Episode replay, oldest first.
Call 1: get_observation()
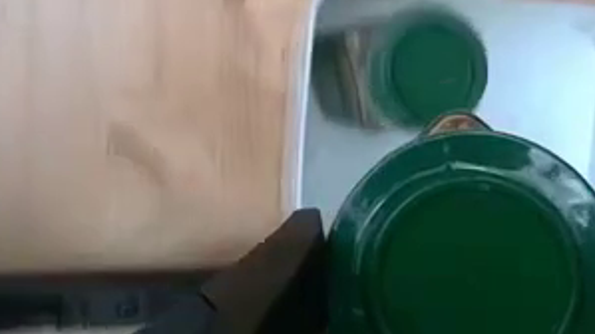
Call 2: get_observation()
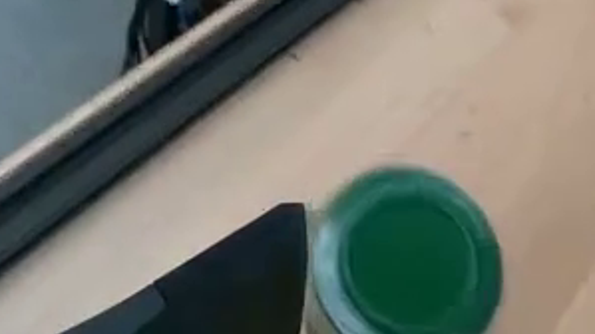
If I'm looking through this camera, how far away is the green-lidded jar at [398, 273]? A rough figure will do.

14 cm

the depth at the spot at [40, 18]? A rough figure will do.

114 cm

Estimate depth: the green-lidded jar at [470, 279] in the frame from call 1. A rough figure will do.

9 cm

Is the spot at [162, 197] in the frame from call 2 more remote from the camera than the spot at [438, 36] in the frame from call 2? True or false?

false

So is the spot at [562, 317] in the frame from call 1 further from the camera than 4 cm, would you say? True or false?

true

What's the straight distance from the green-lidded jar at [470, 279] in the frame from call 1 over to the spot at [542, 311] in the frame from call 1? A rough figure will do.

1 cm

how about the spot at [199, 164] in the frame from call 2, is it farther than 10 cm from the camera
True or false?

true

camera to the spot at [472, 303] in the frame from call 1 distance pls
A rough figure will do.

9 cm

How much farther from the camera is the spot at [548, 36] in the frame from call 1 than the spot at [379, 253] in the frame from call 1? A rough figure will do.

25 cm

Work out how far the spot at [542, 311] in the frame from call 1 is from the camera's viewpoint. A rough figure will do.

9 cm

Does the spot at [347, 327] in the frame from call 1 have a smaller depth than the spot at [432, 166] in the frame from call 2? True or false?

true

